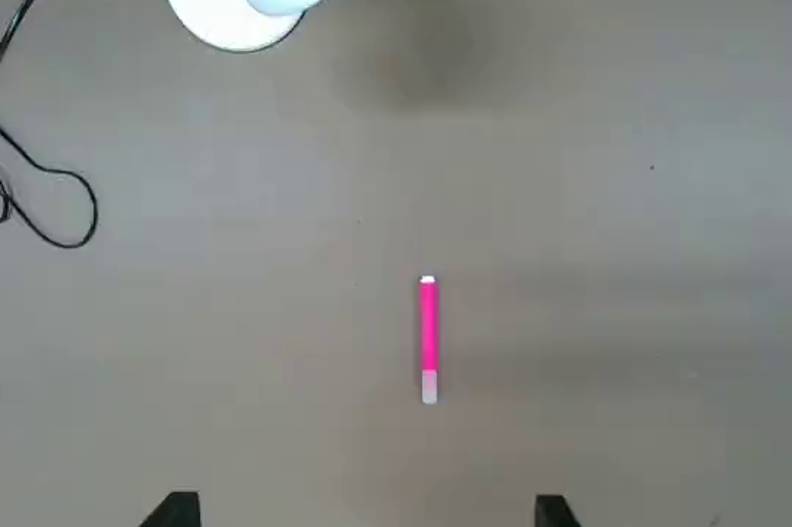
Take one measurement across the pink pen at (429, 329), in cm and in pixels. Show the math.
Physical size ≈ 13.3 cm
Edges: (428, 276), (431, 403)
Size in the image = √((431 − 428)² + (403 − 276)²) = 127 px
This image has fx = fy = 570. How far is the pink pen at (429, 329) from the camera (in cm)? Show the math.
Distance = focal length × physical size ÷ size in the image = 570 × 13.3 ÷ 127 = 59.7 cm
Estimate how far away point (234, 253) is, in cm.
57.5
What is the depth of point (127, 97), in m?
0.550
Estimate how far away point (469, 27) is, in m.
0.543
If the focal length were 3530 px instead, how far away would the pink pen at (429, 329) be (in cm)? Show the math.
Distance = focal length × physical size ÷ size in the image = 3530 × 13.3 ÷ 127 = 369.7 cm
